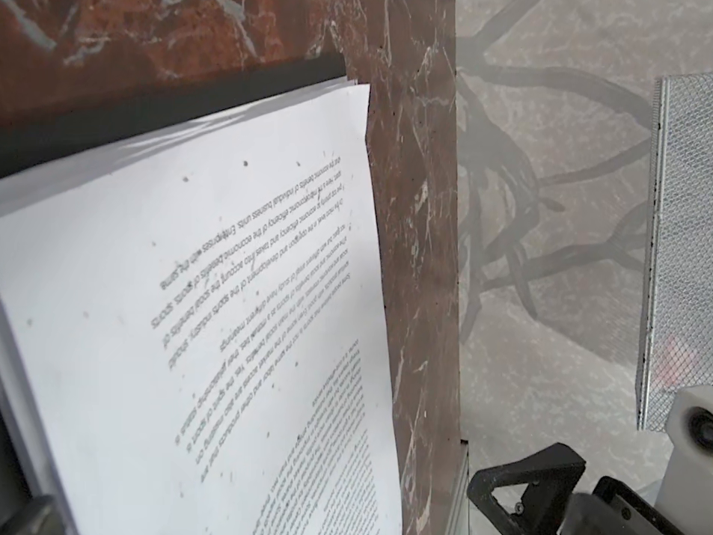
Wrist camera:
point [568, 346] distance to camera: 688 mm.
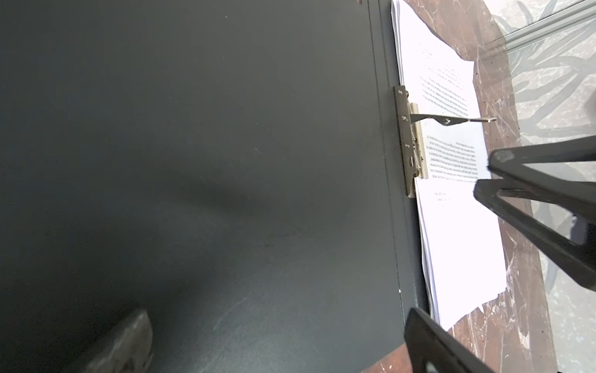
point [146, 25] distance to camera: 105 mm.
